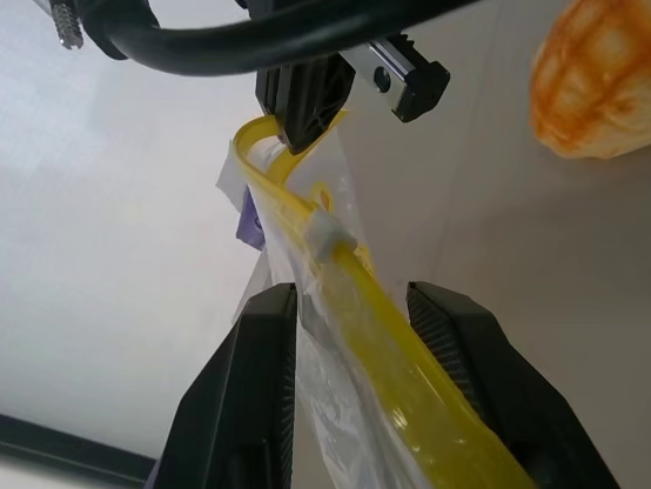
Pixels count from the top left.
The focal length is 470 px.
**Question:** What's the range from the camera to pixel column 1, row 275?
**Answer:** Roughly 714 mm.

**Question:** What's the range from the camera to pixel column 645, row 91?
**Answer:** Roughly 164 mm.

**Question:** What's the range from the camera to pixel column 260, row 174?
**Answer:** Roughly 156 mm.

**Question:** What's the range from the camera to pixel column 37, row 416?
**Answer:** Roughly 733 mm.

